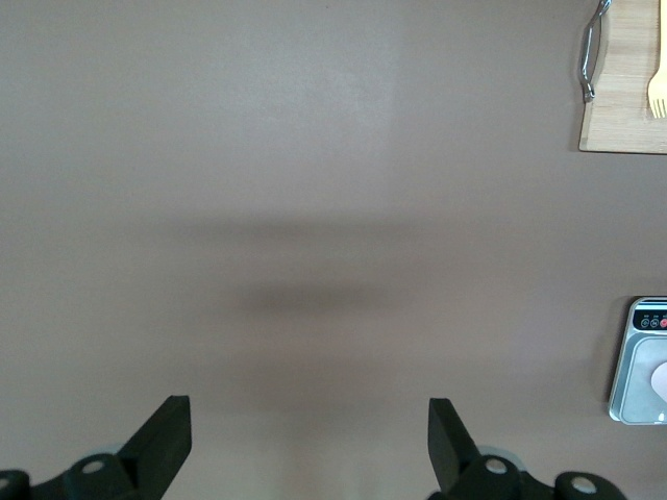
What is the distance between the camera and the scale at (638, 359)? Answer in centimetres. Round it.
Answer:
58 centimetres
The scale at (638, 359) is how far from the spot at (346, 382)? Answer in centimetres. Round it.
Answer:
42 centimetres
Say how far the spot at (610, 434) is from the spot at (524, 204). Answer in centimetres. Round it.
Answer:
42 centimetres
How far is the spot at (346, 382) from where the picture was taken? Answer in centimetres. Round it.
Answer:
59 centimetres
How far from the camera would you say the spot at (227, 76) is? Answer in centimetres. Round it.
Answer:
47 centimetres
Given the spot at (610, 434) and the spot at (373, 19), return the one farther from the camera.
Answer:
The spot at (610, 434)
